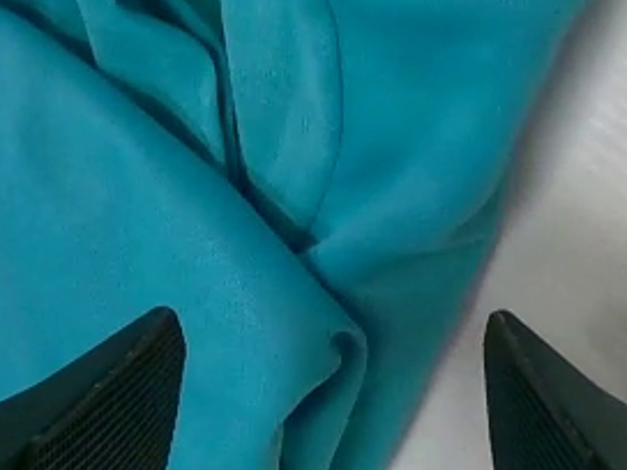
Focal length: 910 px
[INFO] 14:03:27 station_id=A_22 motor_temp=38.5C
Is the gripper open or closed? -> It is open
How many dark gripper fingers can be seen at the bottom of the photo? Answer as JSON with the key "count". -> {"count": 2}
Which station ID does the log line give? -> The station ID in the log line is A_22.
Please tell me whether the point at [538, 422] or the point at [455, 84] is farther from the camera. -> The point at [455, 84]
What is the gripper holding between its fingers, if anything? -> Nothing is gripped
